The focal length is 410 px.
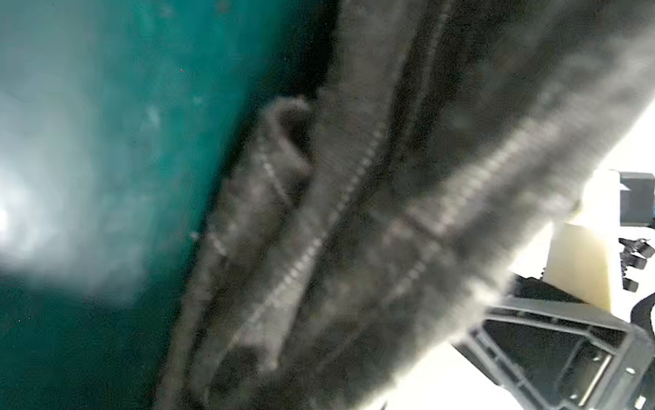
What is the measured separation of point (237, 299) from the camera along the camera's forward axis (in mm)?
77

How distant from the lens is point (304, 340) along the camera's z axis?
3.18 inches

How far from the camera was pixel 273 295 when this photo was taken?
2.99 inches

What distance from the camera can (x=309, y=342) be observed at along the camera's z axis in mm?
81

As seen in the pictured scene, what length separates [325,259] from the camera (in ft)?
0.258

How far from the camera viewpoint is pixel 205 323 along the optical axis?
0.260ft

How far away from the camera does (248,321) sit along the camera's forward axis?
0.076 meters

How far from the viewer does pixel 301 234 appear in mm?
75
